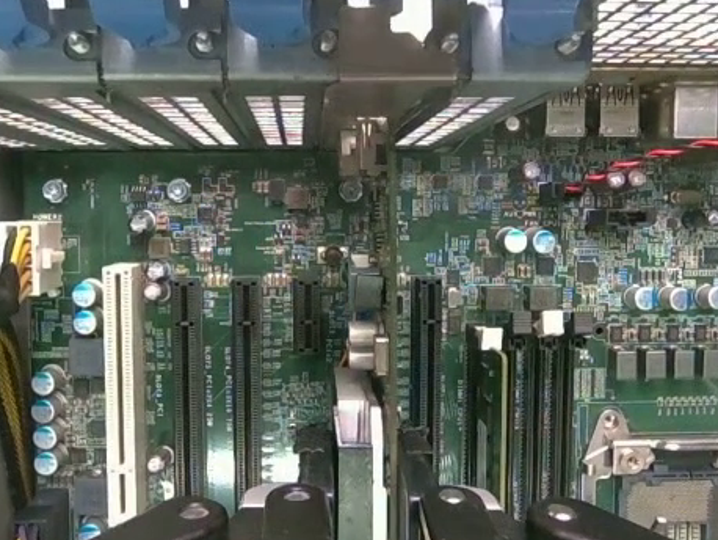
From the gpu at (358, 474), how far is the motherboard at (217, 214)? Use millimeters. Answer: 108 mm
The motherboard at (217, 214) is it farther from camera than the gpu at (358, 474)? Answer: yes
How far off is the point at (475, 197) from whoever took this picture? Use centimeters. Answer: 21.5 cm
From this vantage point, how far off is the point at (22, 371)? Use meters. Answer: 0.198 m
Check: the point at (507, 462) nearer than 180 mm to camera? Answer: no
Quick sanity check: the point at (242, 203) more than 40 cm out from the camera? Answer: no
